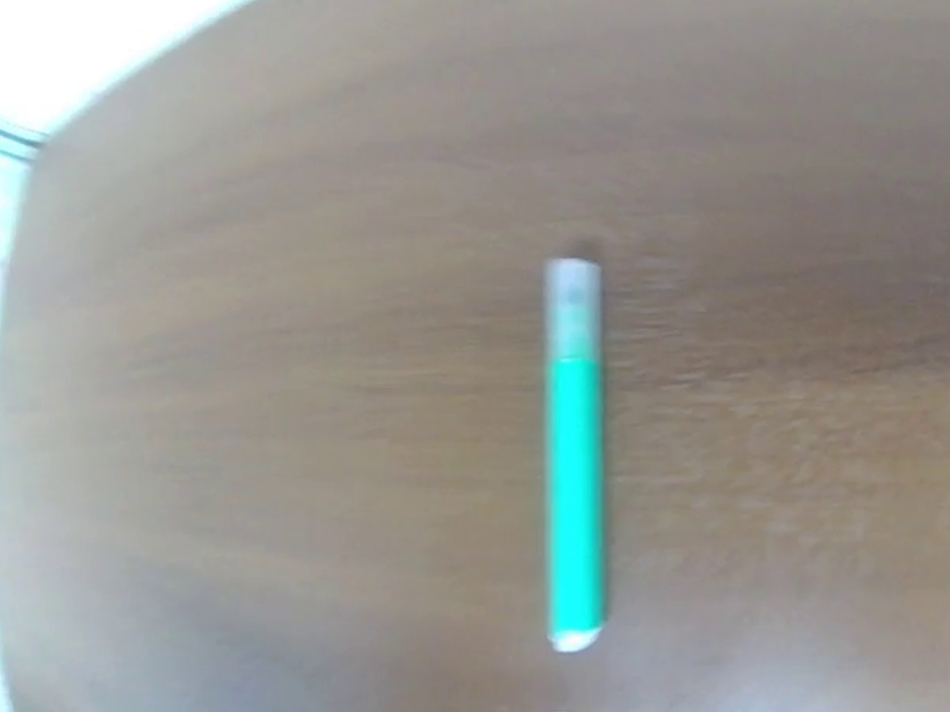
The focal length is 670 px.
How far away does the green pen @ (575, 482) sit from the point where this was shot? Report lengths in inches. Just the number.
8.8
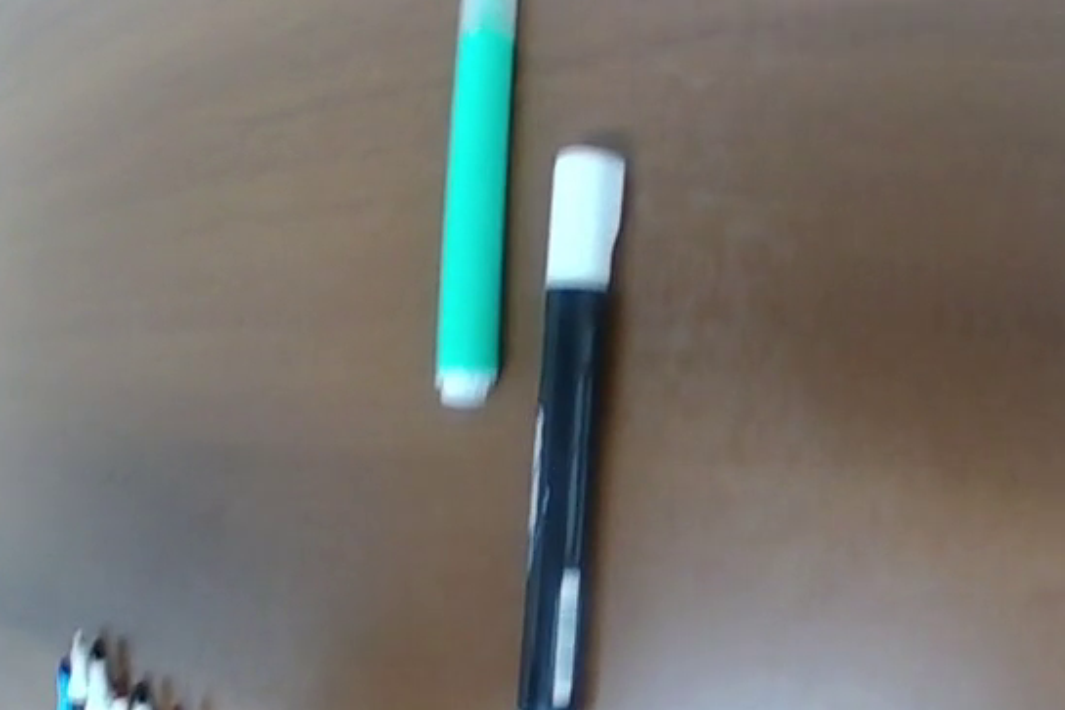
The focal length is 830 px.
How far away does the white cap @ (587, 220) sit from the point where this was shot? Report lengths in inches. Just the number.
7.5
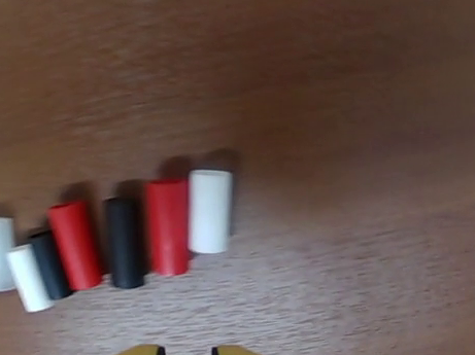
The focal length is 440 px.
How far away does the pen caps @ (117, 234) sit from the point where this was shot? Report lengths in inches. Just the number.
7.0
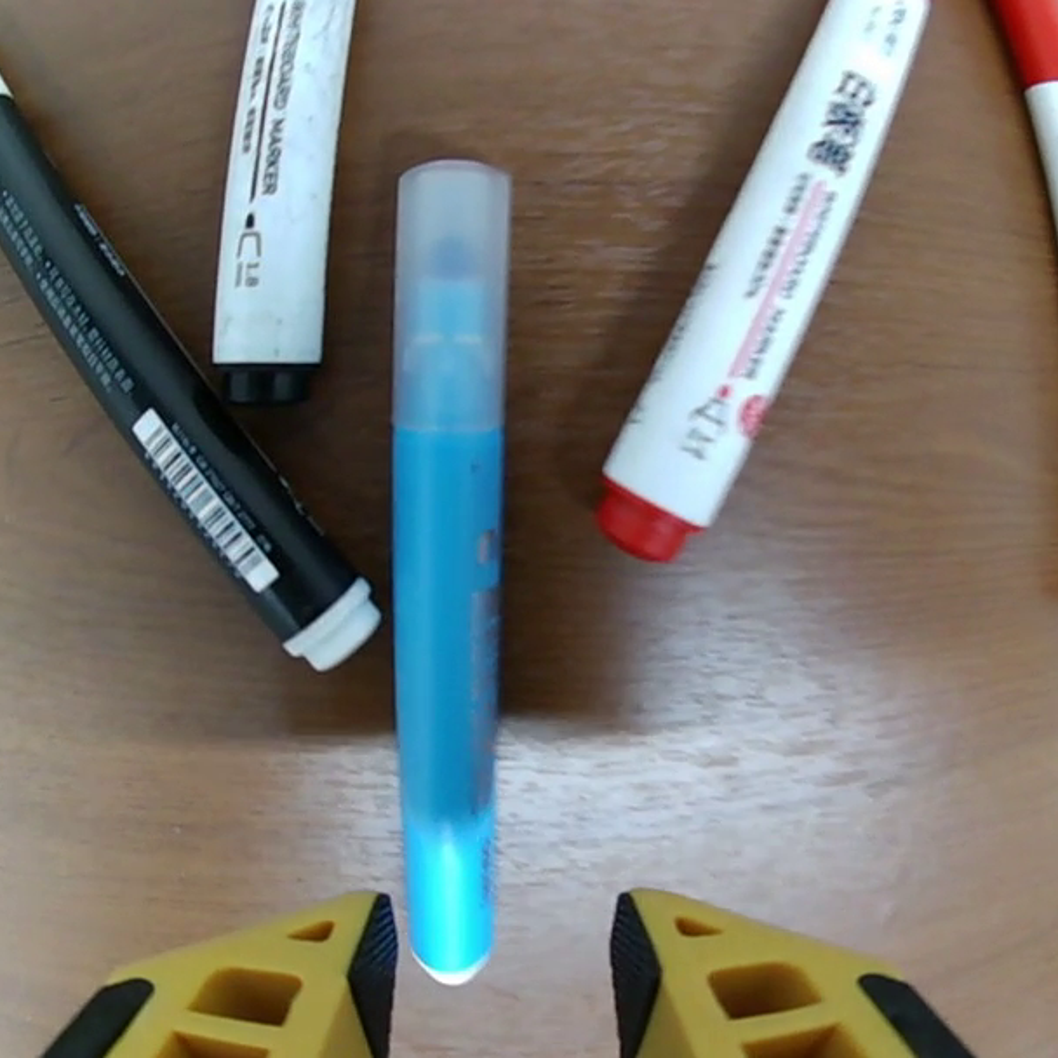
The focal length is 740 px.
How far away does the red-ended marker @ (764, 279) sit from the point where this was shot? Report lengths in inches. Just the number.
3.4
